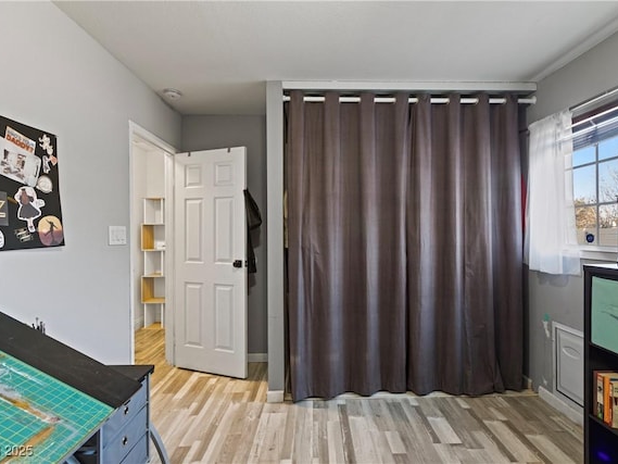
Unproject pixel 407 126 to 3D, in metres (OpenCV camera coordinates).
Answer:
(0.80, -0.85, 2.77)

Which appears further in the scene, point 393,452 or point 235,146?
point 235,146

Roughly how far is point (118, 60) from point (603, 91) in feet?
10.3

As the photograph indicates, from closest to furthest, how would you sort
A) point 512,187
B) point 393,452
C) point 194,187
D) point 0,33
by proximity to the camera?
1. point 0,33
2. point 393,452
3. point 512,187
4. point 194,187

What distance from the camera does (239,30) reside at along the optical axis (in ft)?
6.70

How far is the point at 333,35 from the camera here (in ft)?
6.81

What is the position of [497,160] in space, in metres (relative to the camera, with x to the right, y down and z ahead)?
(1.54, -0.58, 2.77)

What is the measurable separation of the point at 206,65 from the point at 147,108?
69cm

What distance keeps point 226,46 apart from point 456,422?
2935mm

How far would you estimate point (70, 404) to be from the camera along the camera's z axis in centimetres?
112

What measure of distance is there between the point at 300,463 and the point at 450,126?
2.56 metres

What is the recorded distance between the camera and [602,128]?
85.9 inches

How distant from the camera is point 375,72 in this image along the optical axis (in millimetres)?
2550

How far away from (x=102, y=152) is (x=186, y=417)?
1.89 m

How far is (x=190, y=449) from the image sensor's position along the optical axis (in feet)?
6.99

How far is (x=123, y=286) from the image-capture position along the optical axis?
2431 millimetres

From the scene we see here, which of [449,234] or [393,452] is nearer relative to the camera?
[393,452]

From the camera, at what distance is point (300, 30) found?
203cm

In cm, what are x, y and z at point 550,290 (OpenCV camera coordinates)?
(181, 44, 255)

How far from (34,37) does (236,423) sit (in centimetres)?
251

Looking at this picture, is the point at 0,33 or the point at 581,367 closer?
the point at 0,33

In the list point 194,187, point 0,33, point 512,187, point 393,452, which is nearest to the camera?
point 0,33

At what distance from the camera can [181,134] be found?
3.61 m
